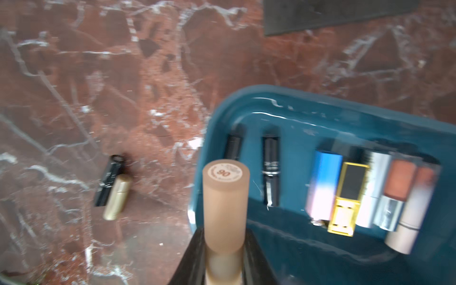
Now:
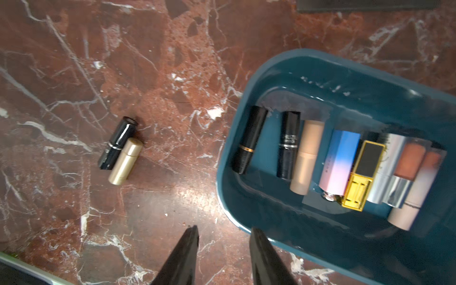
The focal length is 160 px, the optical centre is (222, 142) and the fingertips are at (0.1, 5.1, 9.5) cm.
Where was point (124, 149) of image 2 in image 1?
[114, 186]
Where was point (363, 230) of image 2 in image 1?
[359, 254]
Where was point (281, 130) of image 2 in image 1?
[262, 156]
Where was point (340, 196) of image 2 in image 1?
[326, 221]
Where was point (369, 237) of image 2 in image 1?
[365, 262]
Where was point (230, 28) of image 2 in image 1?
[201, 60]
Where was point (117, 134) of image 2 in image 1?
[106, 173]
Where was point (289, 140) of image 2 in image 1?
[270, 167]
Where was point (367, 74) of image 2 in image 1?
[332, 104]
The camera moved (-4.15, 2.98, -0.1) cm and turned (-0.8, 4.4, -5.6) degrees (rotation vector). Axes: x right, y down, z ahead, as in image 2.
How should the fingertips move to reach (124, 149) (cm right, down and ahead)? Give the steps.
Match in image 1: (114, 186)
Lens distortion: small
Without the rotation = (114, 186) rotated by (0.8, -4.4, 5.6) degrees = (92, 174)
Disparity in x = 92 − 124 = -32 px
Pixels from centre = 92 − 222 = -130 px
Depth = (focal length × move right − pixels from centre × move ahead) / disparity = (160 × (-4.15) − (-130) × (-0.1)) / (-32) = (-664 − 13) / (-32) = -677 / (-32) = 21.2 cm
Right of the camera = (x − centre x) × depth / focal length = (124 − 222) × 21.2 / 160 = -13.0 cm
Down from the camera = (y − centre y) × depth / focal length = (149 − 142) × 21.2 / 160 = 0.9 cm
From the fingertips = (right, down, depth) − fingertips = (-13.0, 0.9, 21.2) − (0.1, 5.1, 9.5) = (-13.1, -4.2, 11.7) cm
Between the fingers? no
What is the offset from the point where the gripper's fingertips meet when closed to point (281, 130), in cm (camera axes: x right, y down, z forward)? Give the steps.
Match in image 1: (262, 156)
Lens distortion: small
Without the rotation = (262, 156) rotated by (0.8, -4.4, 5.6) degrees = (248, 157)
Disparity in x = 248 − 281 = -33 px
Pixels from centre = 248 − 222 = 26 px
Depth = (focal length × move right − pixels from centre × move ahead) / disparity = (160 × (-4.15) − 26 × (-0.1)) / (-33) = (-664 − (-2.6)) / (-33) = -661.4 / (-33) = 20.0 cm
Right of the camera = (x − centre x) × depth / focal length = (281 − 222) × 20.0 / 160 = 7.4 cm
Down from the camera = (y − centre y) × depth / focal length = (130 − 142) × 20.0 / 160 = -1.5 cm
From the fingertips = (right, down, depth) − fingertips = (7.4, -1.5, 20.0) − (0.1, 5.1, 9.5) = (7.3, -6.6, 10.5) cm
Between the fingers? no
